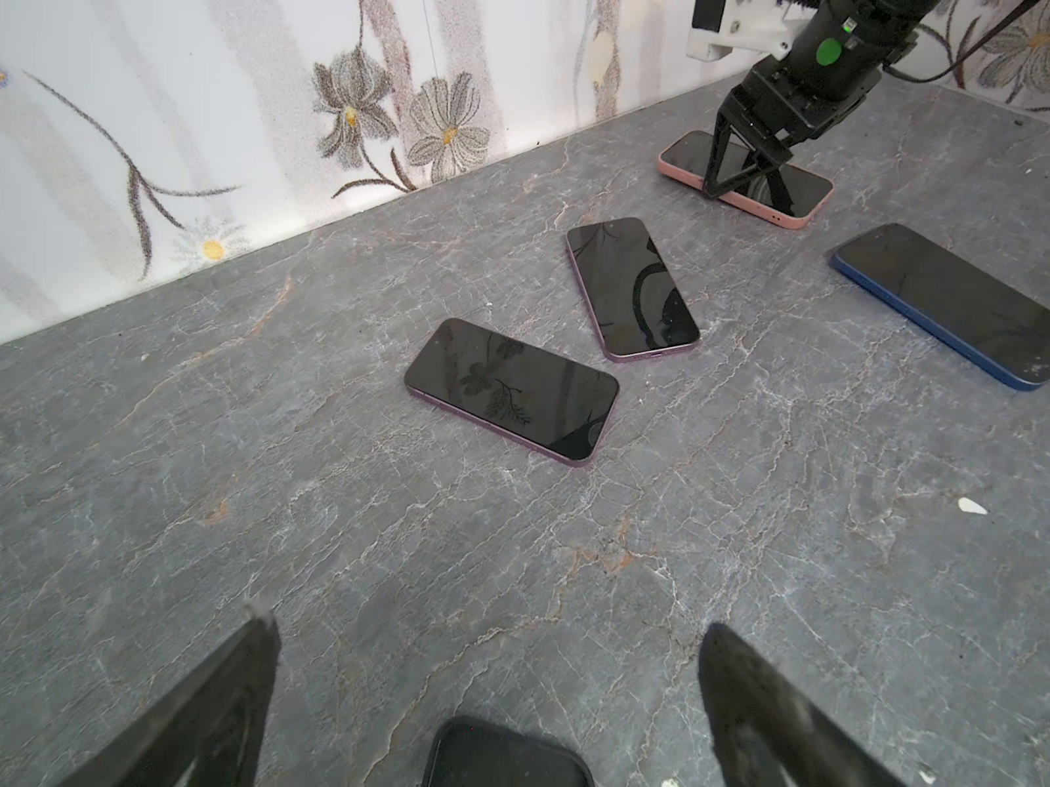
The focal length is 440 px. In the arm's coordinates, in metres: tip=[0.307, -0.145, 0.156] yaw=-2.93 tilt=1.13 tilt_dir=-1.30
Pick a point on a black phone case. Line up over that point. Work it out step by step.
Black phone case: pixel (507, 756)
Going straight down, the gripper lands at: (516, 704)
Error right in the picture ≈ -0.005 m
Error up in the picture ≈ -0.019 m
Picture right, in the arm's axes = (cos(yaw), sin(yaw)) = (cos(-2.93), sin(-2.93)) = (-0.978, -0.210)
Picture up, in the arm's axes = (-sin(yaw), cos(yaw)) = (0.210, -0.978)
Move = error right · picture right + error up · picture up = -0.005 · (-0.978, -0.210) + (-0.019) · (0.210, -0.978) = (0.001, 0.020) m
Goal = tip + move = (0.307, -0.145) + (0.001, 0.020) = (0.308, -0.125) m
Distance to move = √(0.001² + 0.020²) = 0.02002 m
Lined up before the move (within 0.02 m)? 0.02002 ≥ 0.02, so no
